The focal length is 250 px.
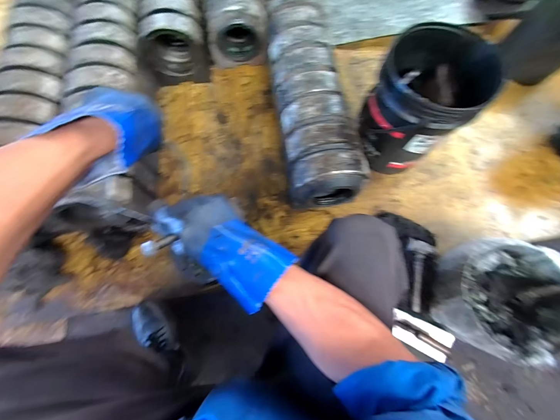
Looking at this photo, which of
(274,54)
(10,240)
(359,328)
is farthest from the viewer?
(274,54)

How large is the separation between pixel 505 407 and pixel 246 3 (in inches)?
61.92

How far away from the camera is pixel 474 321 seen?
648mm

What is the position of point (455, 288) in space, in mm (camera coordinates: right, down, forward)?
(481, 214, 678)

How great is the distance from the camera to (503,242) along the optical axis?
2.218 ft

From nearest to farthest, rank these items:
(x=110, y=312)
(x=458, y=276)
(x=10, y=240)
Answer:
(x=10, y=240), (x=458, y=276), (x=110, y=312)

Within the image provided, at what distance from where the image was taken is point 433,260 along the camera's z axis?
2.804ft

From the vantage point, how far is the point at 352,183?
0.732 m

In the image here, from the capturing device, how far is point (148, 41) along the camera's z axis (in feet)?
3.045

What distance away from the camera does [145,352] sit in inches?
24.34

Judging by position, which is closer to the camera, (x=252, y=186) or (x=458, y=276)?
(x=458, y=276)

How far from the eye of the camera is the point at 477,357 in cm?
78.7

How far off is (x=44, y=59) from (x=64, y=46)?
8.8 cm

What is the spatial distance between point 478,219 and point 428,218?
196 mm

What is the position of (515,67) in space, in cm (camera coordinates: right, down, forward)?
(114.6, -69.7, 120.8)

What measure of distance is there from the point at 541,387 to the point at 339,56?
1460mm

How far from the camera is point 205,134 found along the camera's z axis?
1.005 metres

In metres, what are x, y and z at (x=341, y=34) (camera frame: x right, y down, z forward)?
(0.302, -0.861, 1.213)

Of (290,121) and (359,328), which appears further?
(290,121)

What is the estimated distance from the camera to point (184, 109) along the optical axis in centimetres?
105.1

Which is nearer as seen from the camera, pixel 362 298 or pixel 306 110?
pixel 362 298

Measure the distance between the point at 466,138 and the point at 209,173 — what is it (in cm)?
106.7

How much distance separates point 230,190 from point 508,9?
1.621 meters
